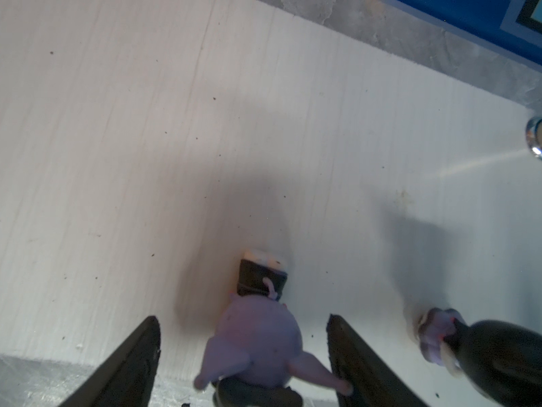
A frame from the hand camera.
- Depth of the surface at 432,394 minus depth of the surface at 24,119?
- 51 mm
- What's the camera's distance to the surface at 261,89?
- 130 mm
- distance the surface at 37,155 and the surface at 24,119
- 17 mm
